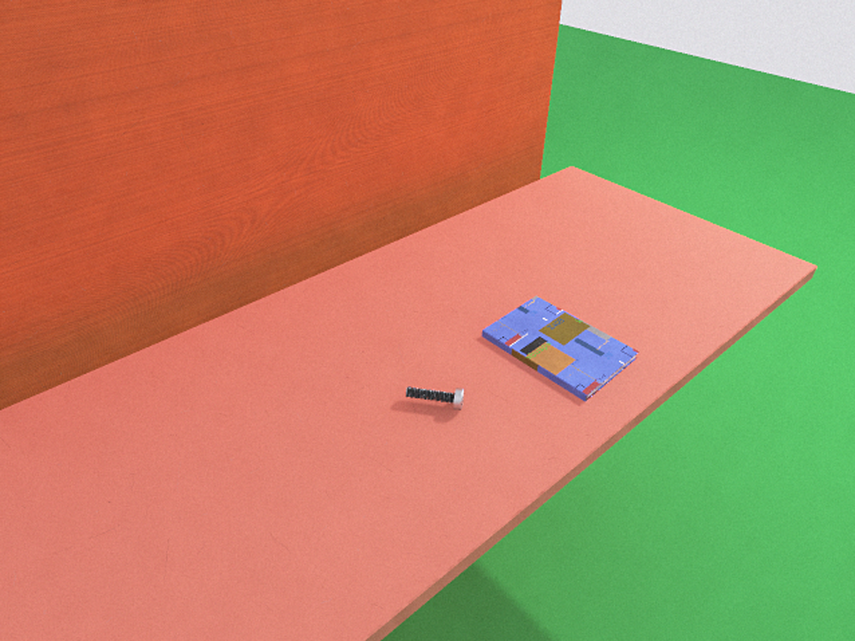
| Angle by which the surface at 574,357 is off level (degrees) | 0 |
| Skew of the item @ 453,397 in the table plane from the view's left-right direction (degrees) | 11 |
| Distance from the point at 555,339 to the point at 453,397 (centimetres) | 21 |
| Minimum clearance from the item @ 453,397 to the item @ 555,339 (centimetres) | 12 |
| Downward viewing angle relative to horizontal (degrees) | 38 |
